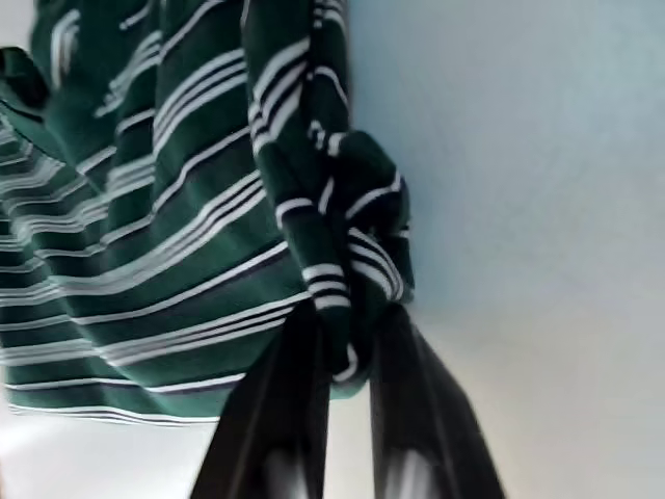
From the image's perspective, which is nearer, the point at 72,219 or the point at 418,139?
the point at 418,139

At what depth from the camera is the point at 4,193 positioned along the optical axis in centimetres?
19.5

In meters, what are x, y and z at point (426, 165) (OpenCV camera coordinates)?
(0.027, -0.032, 0.096)

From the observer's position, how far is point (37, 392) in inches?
7.71

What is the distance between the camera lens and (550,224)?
85 mm

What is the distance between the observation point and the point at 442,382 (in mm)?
63

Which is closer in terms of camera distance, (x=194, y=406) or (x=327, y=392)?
(x=327, y=392)

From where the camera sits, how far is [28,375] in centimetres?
19.6

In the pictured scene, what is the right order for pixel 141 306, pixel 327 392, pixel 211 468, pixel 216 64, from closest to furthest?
pixel 211 468 → pixel 327 392 → pixel 216 64 → pixel 141 306

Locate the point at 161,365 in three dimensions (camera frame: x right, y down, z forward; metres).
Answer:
(-0.080, 0.043, 0.143)

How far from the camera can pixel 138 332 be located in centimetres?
15.2

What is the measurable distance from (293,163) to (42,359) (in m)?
0.22

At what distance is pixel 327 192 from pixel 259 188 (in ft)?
0.10

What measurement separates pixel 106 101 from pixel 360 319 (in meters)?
0.17

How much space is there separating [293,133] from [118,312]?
0.13 m

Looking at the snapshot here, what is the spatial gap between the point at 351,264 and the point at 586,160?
0.213 feet

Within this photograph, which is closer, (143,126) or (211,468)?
(211,468)

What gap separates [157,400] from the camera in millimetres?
147

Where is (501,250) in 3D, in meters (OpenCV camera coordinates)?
(0.047, -0.006, 0.090)

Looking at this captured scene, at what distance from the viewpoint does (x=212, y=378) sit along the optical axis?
13.1cm

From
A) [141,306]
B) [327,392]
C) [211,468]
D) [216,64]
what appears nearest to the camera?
[211,468]

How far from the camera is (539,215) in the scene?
85mm

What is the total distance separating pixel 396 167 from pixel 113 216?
13.8cm
